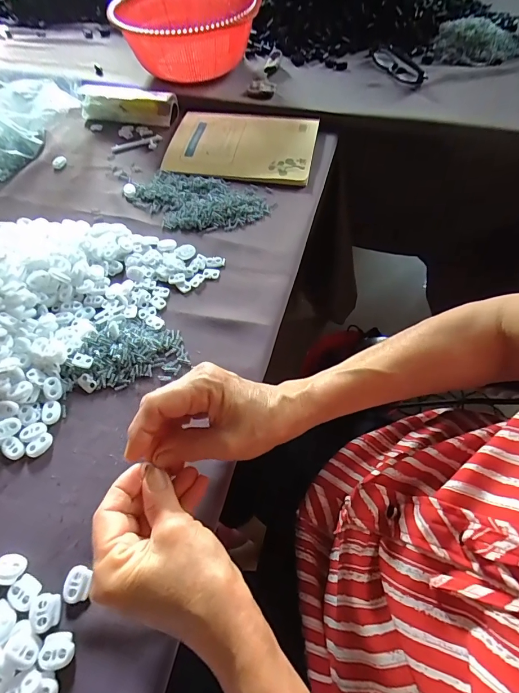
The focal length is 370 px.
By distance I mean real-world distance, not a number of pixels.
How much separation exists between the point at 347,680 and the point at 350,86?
0.759 metres

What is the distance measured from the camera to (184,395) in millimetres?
240

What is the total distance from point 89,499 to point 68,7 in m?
1.050

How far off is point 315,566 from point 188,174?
50.0 centimetres

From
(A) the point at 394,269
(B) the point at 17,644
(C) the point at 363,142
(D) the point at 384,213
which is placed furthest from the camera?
(A) the point at 394,269

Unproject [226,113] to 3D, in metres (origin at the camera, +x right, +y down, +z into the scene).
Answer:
(-0.053, -0.368, 0.586)

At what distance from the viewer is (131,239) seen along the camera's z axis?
17.50 inches

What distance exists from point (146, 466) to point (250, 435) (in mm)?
75

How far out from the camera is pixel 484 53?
0.626 metres

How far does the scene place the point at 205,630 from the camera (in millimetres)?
189

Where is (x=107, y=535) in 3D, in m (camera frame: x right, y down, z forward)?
(-0.087, 0.108, 0.211)

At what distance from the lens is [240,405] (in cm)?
24.5

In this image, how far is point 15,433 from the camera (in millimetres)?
326

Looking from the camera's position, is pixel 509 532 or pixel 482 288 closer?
pixel 509 532

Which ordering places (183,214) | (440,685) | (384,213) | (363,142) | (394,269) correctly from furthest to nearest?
(394,269) > (384,213) > (363,142) > (183,214) > (440,685)

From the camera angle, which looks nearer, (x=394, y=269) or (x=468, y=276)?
(x=468, y=276)

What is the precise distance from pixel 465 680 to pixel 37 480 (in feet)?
1.080

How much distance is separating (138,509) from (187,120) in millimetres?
560

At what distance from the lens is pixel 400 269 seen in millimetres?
1058

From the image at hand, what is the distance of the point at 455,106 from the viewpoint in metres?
0.577

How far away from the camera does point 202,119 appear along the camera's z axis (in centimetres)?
57.7

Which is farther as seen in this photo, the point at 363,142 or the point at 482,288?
the point at 482,288

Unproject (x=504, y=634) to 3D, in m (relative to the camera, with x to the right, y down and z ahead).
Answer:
(0.134, 0.158, 0.203)
